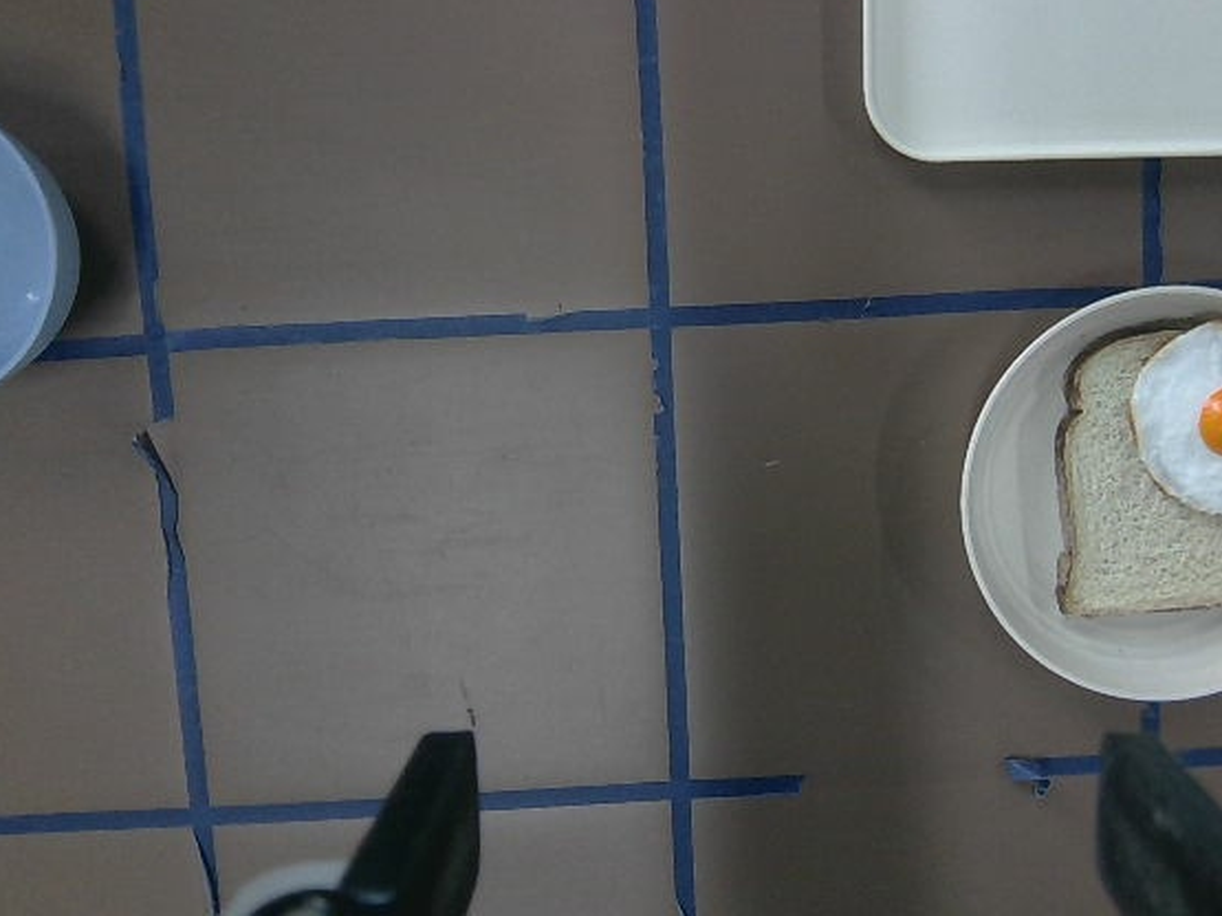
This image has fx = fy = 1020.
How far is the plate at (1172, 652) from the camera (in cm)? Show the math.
Actual size ≈ 19.9 cm
Edges: (1166, 287), (1166, 699)
Size in the image = 699 - 287 = 412 px
Distance = focal length * actual size / size in the image = 1020 * 19.9 / 412 = 49.3 cm
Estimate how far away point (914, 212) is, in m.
0.492
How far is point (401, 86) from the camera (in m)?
0.479
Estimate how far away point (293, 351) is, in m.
0.490
